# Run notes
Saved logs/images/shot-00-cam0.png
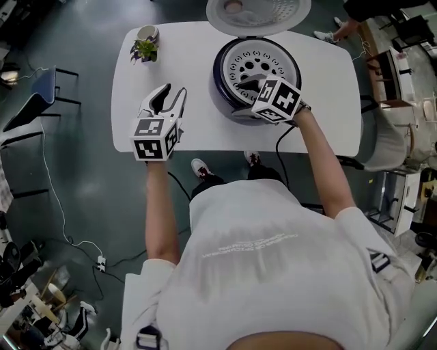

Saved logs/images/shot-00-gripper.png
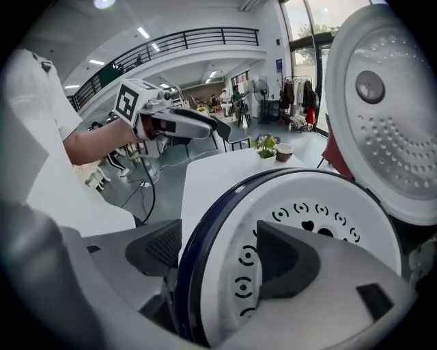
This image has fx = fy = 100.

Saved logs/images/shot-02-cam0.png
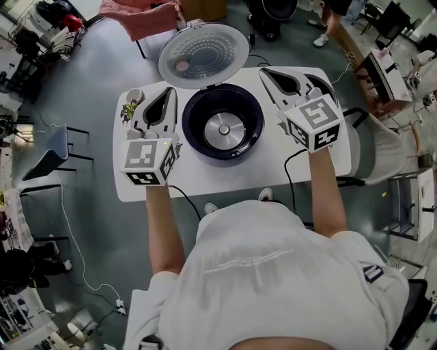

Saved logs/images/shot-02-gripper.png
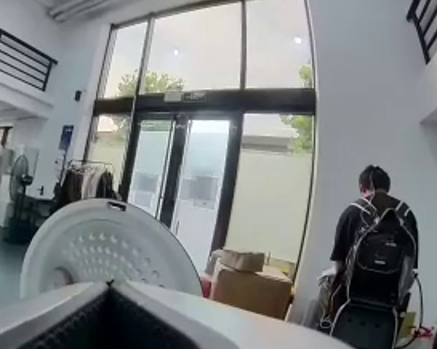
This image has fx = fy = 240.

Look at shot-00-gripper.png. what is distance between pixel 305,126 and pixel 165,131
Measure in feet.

11.1 ft

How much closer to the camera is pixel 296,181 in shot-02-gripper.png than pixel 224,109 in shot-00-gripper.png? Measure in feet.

6.0 ft

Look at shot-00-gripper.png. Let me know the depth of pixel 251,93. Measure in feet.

11.4 ft

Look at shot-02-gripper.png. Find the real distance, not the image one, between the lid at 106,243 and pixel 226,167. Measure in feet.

9.7 ft

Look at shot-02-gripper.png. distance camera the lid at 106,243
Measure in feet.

0.9 ft

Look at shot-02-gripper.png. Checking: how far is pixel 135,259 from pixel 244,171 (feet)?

9.7 ft

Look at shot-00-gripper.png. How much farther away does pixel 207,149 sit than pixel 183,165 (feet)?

1.0 ft

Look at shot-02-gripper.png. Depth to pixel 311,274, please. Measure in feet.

8.4 ft

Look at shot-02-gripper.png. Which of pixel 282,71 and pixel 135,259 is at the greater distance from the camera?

pixel 282,71

